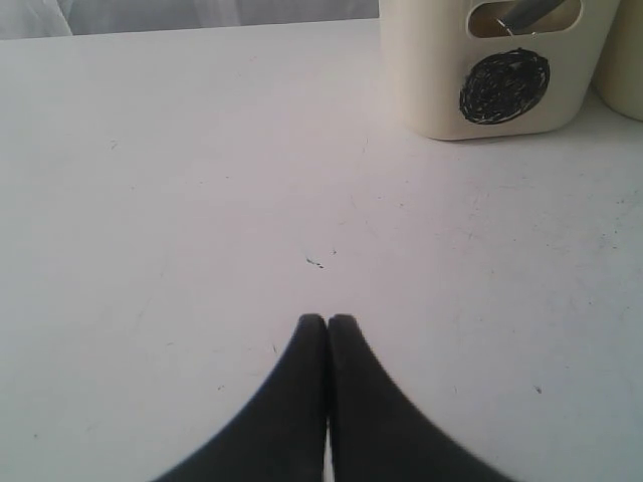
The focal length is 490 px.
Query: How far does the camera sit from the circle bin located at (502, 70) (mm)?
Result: Its depth is about 371mm.
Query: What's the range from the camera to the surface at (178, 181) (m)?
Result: It's 0.407m away.
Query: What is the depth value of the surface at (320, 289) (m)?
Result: 0.304m from the camera.
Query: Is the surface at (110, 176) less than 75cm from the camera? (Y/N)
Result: Y.
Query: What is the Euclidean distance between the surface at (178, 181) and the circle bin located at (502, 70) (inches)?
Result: The distance is about 10.5in.
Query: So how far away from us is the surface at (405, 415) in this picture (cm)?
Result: It's 7.6cm away.
